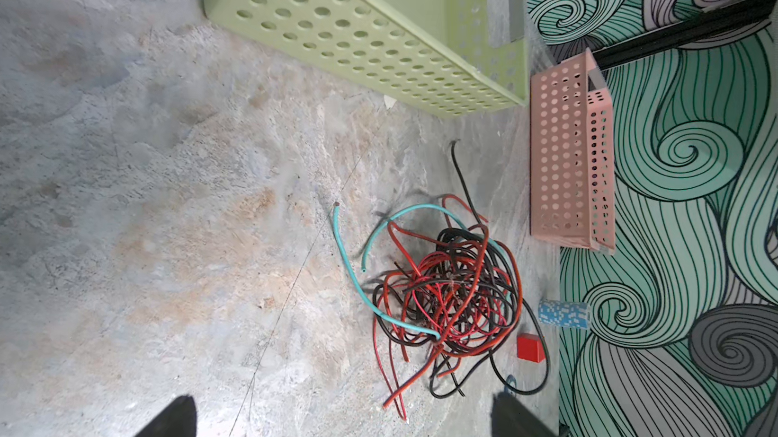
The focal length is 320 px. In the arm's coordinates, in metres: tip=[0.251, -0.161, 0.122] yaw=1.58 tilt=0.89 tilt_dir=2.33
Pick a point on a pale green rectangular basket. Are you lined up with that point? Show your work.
Pale green rectangular basket: at (372, 6)
Where the gripper would land if lowered vertically: (206, 335)
Gap right in the picture ≈ 0.047 m
Gap up in the picture ≈ 0.161 m
Picture right, in the arm's axes = (cos(yaw), sin(yaw)) = (cos(1.58), sin(1.58)) = (-0.009, 1.000)
Picture up, in the arm's axes = (-sin(yaw), cos(yaw)) = (-1.000, -0.009)
Move = gap right · picture right + gap up · picture up = 0.047 · (-0.009, 1.000) + 0.161 · (-1.000, -0.009) = (-0.161, 0.046) m
New position = tip + move = (0.251, -0.161) + (-0.161, 0.046) = (0.090, -0.115) m
Distance to move = √((-0.161)² + 0.046²) = 0.167 m
Lined up (within 0.02 m)? 0.167 ≥ 0.02, so no
